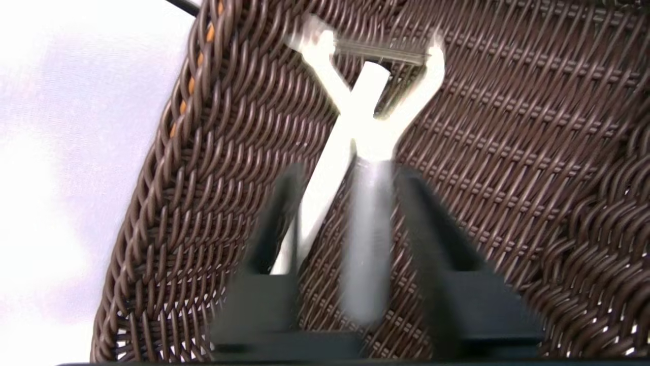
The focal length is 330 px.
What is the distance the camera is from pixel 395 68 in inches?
7.16

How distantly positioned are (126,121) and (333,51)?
100mm

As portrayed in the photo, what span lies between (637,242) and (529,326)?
76mm

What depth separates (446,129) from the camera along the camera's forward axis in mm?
170

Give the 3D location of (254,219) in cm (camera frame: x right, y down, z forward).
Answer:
(-3.9, 1.9, 18.4)

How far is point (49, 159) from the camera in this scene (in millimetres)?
113

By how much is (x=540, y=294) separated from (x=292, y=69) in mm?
149

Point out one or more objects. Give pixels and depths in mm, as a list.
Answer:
- white marker pen (317, 198): 192 mm
- basket floor (508, 126): 156 mm

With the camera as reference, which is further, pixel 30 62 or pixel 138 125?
pixel 138 125

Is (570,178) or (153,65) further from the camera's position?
(570,178)

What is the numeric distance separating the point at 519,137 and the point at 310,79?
0.10 m

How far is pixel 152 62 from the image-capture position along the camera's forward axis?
0.12m

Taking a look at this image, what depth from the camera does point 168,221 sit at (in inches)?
5.68

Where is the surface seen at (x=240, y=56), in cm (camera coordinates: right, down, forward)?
(-3.4, -5.2, 13.1)

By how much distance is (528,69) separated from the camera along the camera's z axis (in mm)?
152

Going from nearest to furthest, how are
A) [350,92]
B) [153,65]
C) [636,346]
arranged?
[636,346], [153,65], [350,92]

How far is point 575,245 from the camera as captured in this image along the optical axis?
0.14 meters

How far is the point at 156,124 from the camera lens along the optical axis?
0.430ft
